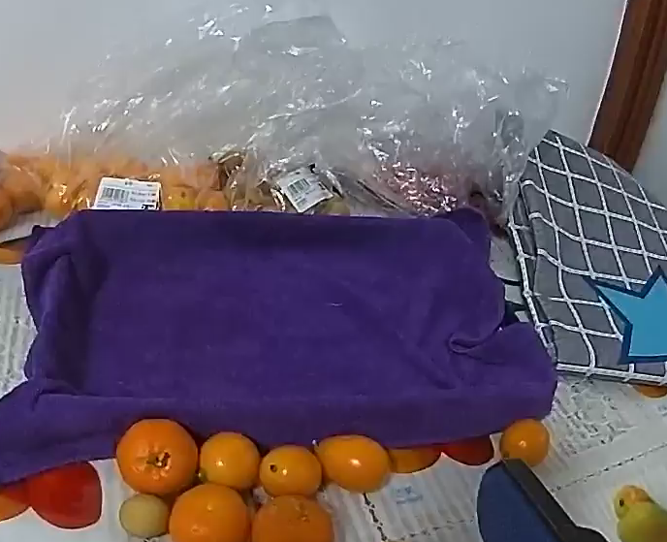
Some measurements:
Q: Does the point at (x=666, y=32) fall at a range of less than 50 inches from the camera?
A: yep
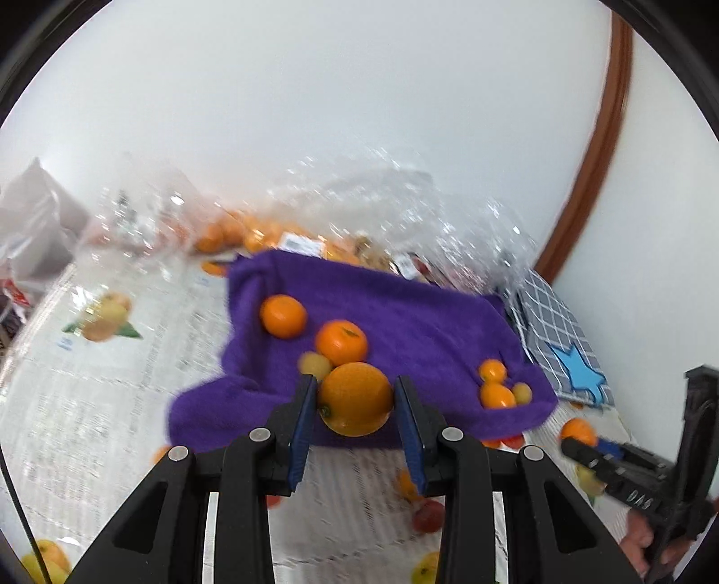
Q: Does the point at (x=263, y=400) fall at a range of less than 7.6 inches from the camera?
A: yep
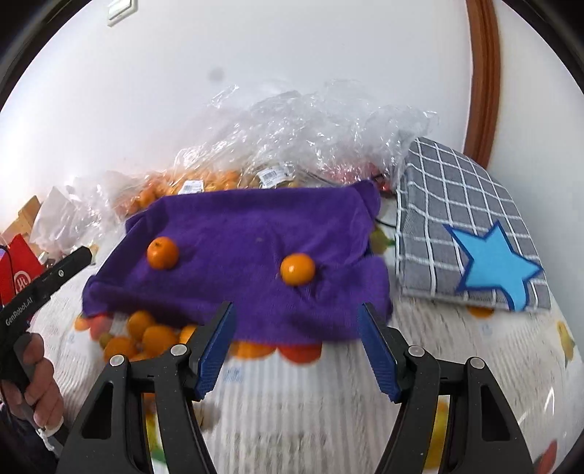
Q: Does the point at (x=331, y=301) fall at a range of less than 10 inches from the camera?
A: yep
